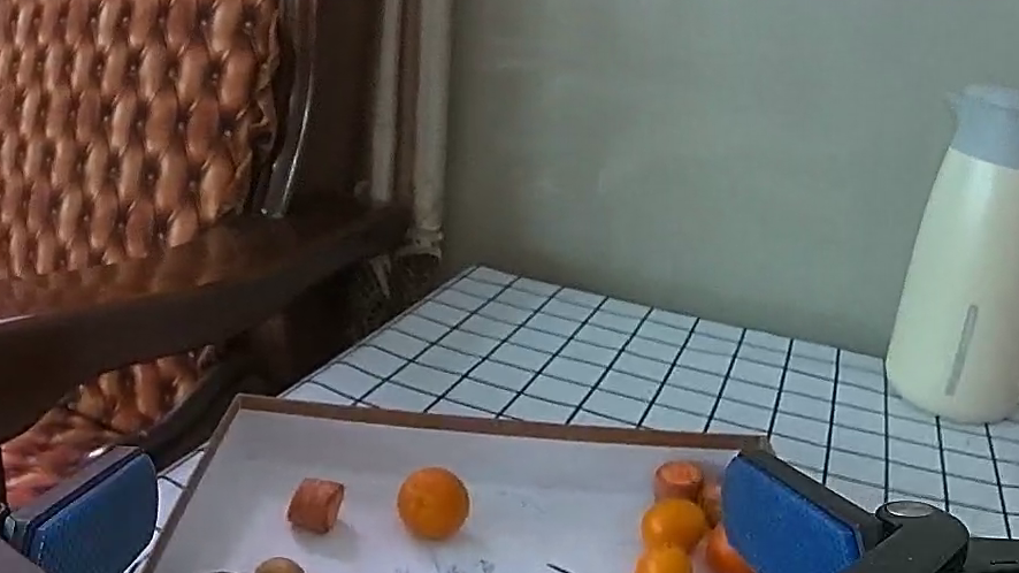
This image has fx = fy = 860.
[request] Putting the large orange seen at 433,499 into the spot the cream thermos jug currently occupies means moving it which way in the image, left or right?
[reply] right
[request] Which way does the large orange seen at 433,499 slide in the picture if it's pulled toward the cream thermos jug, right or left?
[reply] right
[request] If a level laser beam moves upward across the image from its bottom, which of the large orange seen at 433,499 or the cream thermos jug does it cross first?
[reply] the large orange
